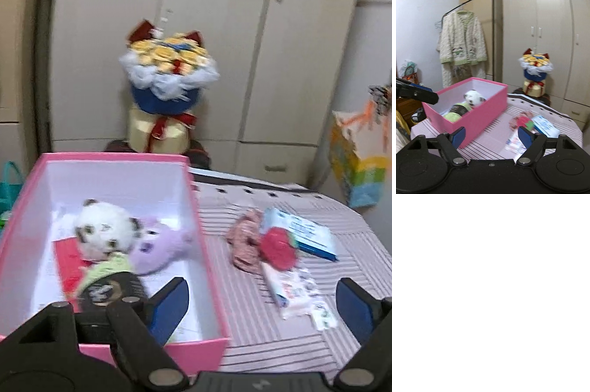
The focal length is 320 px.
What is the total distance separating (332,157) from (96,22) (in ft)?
3.01

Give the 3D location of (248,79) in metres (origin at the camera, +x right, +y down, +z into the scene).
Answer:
(0.176, -0.419, 1.102)

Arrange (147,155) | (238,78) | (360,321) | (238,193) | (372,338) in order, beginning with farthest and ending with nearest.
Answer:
(238,78) → (238,193) → (147,155) → (360,321) → (372,338)

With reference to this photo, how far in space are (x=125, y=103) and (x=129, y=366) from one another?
1.10 meters

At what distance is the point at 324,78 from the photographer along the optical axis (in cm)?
113.2

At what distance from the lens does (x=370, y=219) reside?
3.068ft

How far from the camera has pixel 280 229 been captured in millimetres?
427

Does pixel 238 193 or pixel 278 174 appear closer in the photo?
pixel 238 193

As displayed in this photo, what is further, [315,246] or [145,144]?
[145,144]

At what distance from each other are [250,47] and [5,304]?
1.05m

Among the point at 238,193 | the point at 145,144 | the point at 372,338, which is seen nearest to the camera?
the point at 372,338

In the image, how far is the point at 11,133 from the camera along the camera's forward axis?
115.9 cm

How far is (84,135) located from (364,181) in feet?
3.11

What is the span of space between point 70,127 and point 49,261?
2.613 feet

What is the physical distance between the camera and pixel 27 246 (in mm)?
345

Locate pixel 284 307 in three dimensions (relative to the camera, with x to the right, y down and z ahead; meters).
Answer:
(0.104, 0.137, 0.369)

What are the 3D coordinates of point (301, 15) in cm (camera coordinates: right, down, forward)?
(34.5, -65.0, 98.7)

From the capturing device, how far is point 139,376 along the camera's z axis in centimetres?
6.0

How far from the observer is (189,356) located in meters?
0.23

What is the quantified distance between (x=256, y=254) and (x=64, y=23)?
945 millimetres

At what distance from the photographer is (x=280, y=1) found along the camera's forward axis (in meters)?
0.95

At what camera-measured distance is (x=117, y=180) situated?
45.8cm

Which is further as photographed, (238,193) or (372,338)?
(238,193)
